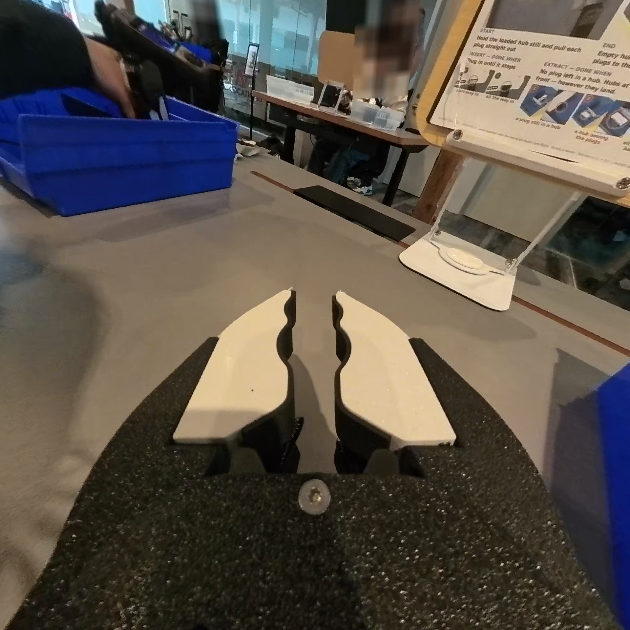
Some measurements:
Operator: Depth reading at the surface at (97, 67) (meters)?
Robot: approx. 0.346 metres
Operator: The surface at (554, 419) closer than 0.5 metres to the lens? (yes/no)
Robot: yes
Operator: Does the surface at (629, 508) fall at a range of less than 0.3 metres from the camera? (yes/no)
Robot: yes
